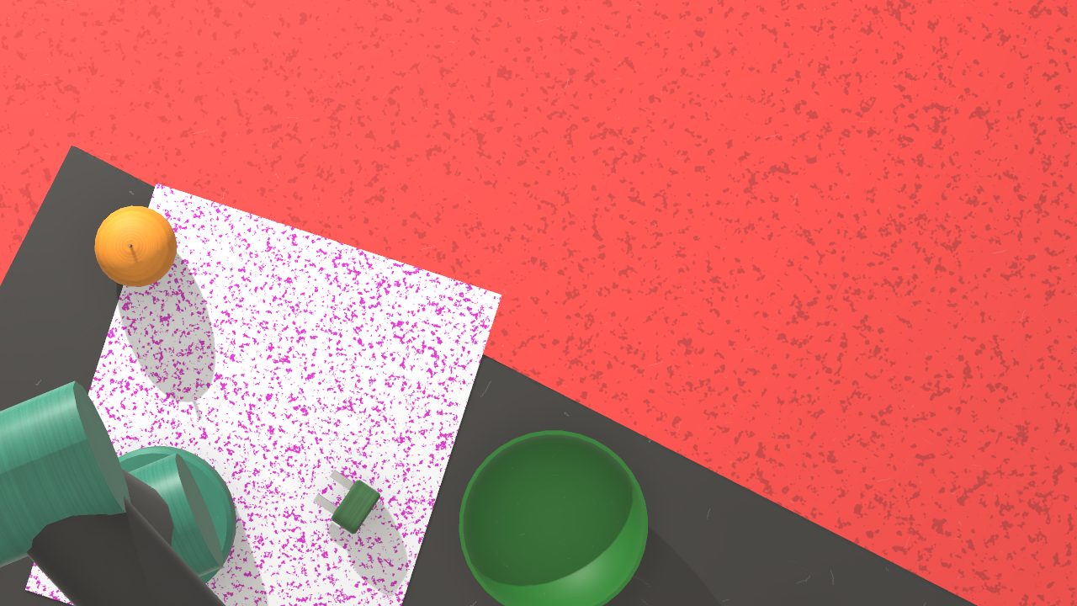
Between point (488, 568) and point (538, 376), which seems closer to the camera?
point (488, 568)

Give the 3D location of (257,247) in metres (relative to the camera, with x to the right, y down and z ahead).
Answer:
(-0.214, -0.043, 2.302)

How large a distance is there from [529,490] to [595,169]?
744mm

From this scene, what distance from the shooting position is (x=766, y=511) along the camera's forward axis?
2.30 m

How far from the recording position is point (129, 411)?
2302mm

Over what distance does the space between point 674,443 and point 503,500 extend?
71.1 cm

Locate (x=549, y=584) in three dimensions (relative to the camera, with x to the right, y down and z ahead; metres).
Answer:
(0.008, 0.214, 2.290)

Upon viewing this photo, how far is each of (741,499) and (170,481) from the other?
0.45 meters

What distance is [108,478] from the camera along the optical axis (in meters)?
1.83

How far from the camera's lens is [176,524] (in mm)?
2129

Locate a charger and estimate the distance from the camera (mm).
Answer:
(351, 503), 2278 mm

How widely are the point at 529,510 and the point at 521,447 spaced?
0.06 meters

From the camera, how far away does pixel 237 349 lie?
7.554ft

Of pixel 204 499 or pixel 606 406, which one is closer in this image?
pixel 204 499

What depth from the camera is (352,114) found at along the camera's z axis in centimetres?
298.8

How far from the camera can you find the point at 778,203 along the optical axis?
298.8 cm

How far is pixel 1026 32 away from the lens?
2988 mm

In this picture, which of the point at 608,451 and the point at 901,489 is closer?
the point at 608,451
